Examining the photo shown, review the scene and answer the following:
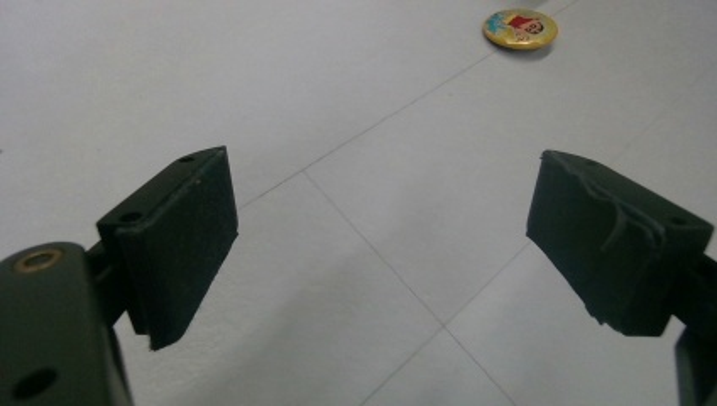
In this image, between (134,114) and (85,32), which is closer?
(134,114)

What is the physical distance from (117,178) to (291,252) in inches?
3.55

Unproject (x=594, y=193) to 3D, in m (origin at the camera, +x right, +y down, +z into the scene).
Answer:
(0.049, -0.002, 0.076)

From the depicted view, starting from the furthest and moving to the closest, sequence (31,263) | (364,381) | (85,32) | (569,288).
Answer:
(85,32)
(569,288)
(364,381)
(31,263)

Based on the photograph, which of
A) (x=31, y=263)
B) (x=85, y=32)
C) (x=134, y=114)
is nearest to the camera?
(x=31, y=263)

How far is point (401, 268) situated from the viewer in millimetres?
150

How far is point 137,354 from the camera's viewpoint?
13.0 centimetres

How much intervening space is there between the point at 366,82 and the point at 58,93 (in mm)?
164

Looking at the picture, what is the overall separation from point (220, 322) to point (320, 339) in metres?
0.038

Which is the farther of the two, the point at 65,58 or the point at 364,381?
the point at 65,58

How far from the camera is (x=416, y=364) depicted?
0.132 m

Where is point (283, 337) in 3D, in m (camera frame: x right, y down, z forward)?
(-0.028, 0.049, 0.135)

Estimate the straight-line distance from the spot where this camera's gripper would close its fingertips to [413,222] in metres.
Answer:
0.058

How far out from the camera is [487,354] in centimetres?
13.5

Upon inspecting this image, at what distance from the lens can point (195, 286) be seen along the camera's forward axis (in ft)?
0.263

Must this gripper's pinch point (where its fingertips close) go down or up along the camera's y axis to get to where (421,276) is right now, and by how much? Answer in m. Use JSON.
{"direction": "down", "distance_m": 0.034}

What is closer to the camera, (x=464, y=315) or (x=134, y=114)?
(x=464, y=315)

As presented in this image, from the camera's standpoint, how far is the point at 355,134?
7.32 inches

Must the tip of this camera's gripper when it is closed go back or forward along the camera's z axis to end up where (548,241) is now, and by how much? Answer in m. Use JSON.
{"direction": "back", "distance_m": 0.017}

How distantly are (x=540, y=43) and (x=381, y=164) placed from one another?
5.11 inches

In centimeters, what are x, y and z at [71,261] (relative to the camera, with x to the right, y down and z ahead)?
(-5.0, 1.0, 6.3)

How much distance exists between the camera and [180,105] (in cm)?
19.2

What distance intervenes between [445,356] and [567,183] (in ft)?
0.262

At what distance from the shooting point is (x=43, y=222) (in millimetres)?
154

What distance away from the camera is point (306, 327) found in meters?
0.137

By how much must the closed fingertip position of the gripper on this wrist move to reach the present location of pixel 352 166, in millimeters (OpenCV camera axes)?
(-8, -13, 68)
